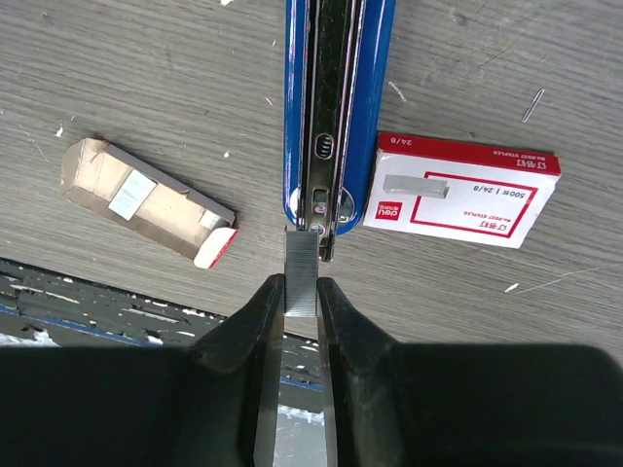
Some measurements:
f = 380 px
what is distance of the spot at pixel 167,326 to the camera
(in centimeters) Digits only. 27.8
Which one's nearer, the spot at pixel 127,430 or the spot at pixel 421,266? spot at pixel 127,430
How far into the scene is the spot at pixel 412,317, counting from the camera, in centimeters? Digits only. 22.9
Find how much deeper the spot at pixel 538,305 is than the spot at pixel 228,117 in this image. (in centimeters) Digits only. 5.0
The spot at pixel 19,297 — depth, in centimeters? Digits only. 28.1
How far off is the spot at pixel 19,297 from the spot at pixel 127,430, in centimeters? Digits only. 32.1
